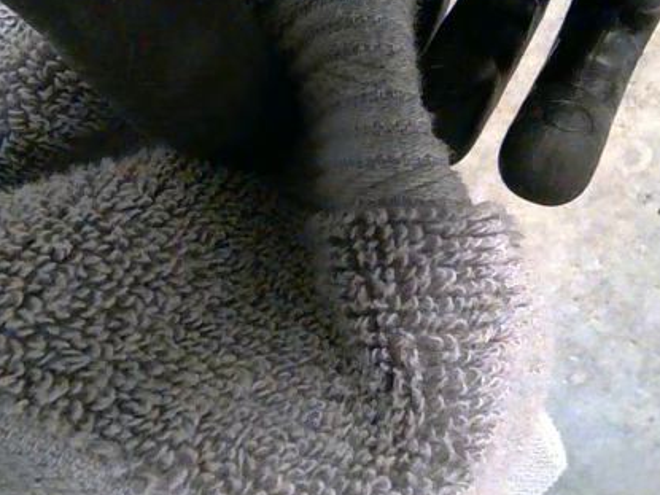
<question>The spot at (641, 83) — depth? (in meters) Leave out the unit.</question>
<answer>0.649</answer>
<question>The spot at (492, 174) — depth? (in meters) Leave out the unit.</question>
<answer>0.737</answer>
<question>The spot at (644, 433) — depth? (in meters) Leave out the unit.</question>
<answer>0.809</answer>
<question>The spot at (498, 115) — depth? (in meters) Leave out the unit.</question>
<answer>0.706</answer>
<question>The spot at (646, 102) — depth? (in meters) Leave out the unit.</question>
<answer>0.655</answer>
